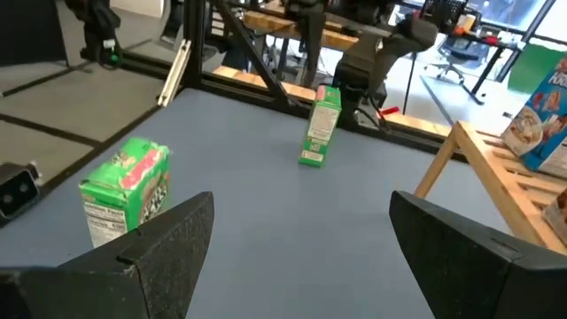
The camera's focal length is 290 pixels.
In this picture, how far from the camera is the surface at <46, 14>? -> 2.43 m
How far into the scene is the surface at <33, 93>, counting from the camera? -> 2.11 m
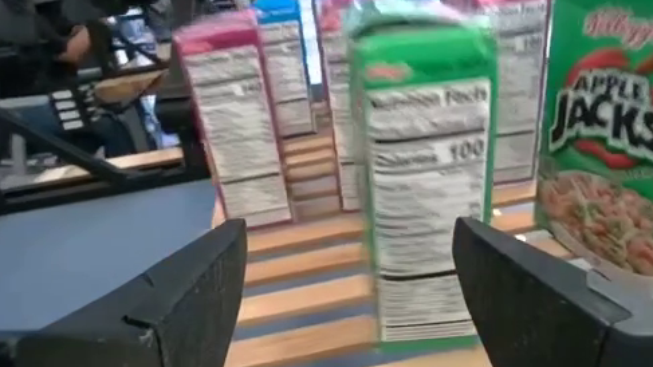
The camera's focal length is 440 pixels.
In this picture, how far from the camera is the surface at <172, 212>? -> 0.67 m
How far into the scene is the surface at <374, 130>, counting from the camera? -> 0.13 m
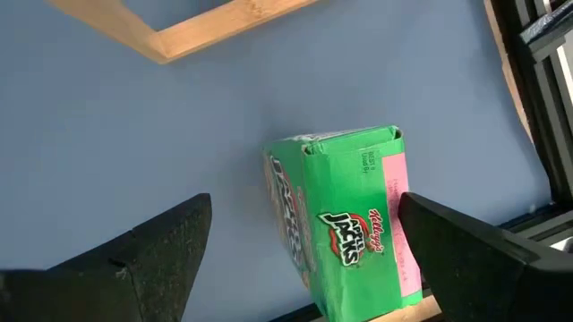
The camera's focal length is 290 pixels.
In this picture, how far from the camera is the surface at <20, 178>? -> 0.23 m
How far into the scene is the surface at <35, 187>, counting from the camera? -> 0.23 m
